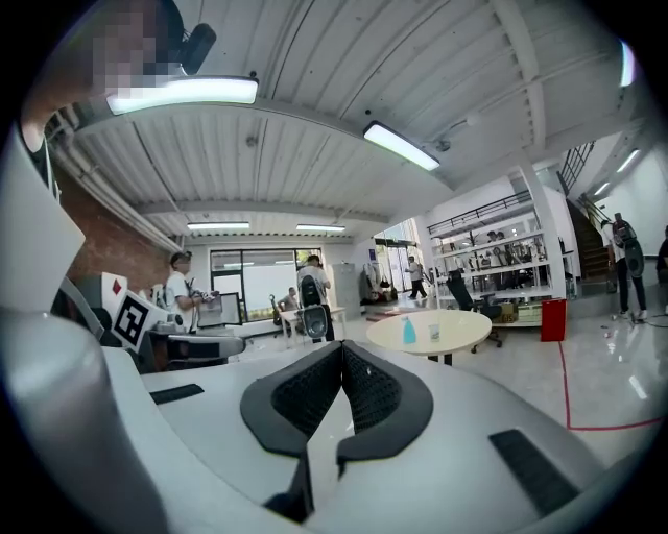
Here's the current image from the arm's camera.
the surface at [395, 128] range from camera: 4.9 feet
estimated depth of the surface at [295, 195]: 9.0 feet
the surface at [264, 203] z distance from camera: 8.8 feet
the surface at [378, 148] camera distance: 5.3 feet
the surface at [388, 342] compared to the surface at [247, 297], nearer: The surface at [388, 342]
depth reading for the surface at [308, 169]: 6.9 feet
3D dist the surface at [388, 342] to the surface at [378, 148]: 6.6 feet
